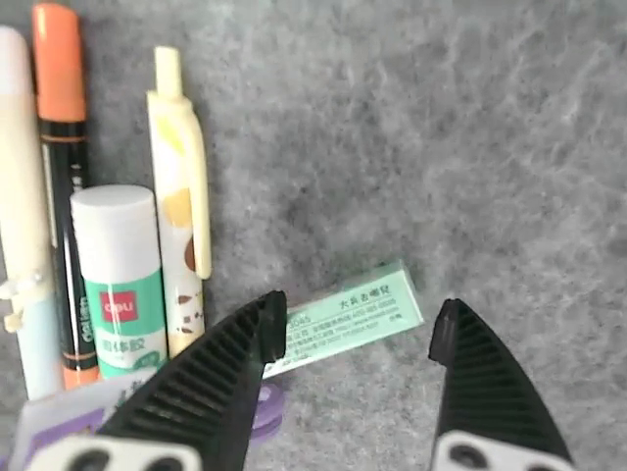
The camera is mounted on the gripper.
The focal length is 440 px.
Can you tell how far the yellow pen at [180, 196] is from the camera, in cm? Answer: Approx. 11.4 centimeters
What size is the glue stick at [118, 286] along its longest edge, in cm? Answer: Approx. 5.1 centimeters
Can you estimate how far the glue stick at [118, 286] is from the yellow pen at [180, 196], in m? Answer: Approx. 0.028 meters
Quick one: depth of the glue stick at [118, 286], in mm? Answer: Approx. 114 millimeters
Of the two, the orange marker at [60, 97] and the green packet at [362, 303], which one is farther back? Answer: The green packet
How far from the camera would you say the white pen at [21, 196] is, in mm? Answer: Approx. 118 millimeters
